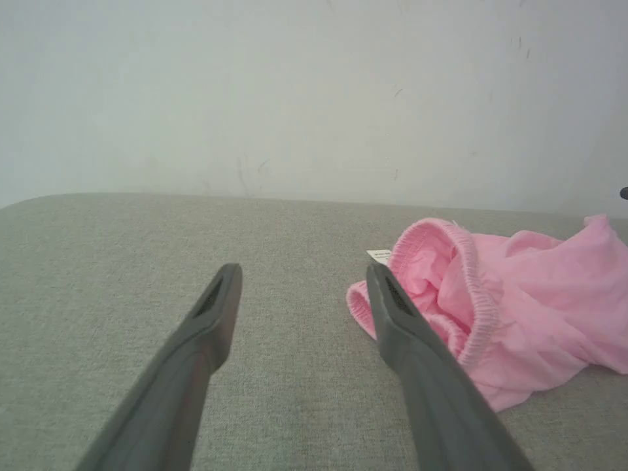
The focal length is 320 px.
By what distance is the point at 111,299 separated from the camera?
0.244m

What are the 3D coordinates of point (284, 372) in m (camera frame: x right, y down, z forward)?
(-0.018, 0.084, 0.200)

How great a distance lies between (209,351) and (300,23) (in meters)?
0.470

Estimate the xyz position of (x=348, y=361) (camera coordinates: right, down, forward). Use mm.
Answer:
(22, 81, 210)

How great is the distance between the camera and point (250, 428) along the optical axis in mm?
174

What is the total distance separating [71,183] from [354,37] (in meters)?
0.516

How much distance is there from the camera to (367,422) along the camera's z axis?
180 millimetres

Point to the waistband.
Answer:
(474,288)

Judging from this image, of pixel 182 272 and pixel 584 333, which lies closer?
pixel 584 333

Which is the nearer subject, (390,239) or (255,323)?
(255,323)

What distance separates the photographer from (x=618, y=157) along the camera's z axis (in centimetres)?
56.8

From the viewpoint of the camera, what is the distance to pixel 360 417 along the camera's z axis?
0.597ft

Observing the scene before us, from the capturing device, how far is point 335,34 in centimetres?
43.8

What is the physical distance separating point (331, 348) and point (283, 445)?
65mm

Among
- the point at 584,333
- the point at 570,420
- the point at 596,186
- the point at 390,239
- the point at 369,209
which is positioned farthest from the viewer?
the point at 596,186

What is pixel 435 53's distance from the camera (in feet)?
1.500

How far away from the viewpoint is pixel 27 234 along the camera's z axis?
0.322 m

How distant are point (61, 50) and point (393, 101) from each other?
479 mm
